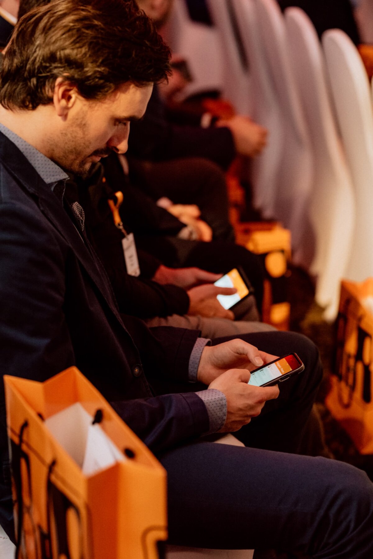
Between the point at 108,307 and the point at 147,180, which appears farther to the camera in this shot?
the point at 147,180

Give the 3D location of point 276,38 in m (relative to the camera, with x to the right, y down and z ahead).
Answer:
(0.39, -1.04, 2.54)

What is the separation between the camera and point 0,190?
3.02 feet

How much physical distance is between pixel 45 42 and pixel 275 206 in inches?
90.8

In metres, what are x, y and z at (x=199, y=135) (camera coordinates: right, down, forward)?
(0.06, -0.69, 2.85)

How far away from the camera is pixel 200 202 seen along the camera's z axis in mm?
2527

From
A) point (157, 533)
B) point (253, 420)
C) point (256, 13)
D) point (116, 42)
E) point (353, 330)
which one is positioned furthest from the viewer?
point (256, 13)

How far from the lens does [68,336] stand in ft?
3.20

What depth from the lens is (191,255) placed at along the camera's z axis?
6.53 ft

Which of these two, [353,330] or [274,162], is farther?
[274,162]

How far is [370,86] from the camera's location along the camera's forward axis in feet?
6.06

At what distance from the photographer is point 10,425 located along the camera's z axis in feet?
2.69

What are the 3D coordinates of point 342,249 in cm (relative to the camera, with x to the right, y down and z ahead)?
(63, -12, 238)

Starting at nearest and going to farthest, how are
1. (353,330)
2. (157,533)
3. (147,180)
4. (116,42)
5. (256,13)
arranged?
1. (157,533)
2. (116,42)
3. (353,330)
4. (147,180)
5. (256,13)

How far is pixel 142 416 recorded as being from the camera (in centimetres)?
100

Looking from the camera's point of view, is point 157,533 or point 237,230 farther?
point 237,230

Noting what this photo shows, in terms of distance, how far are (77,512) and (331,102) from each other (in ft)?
6.56

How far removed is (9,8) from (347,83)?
1025 mm

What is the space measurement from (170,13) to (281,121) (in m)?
0.81

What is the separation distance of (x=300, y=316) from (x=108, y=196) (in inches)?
44.9

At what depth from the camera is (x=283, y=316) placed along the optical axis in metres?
2.27

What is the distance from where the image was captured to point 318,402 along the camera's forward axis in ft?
6.56

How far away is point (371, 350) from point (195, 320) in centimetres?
51
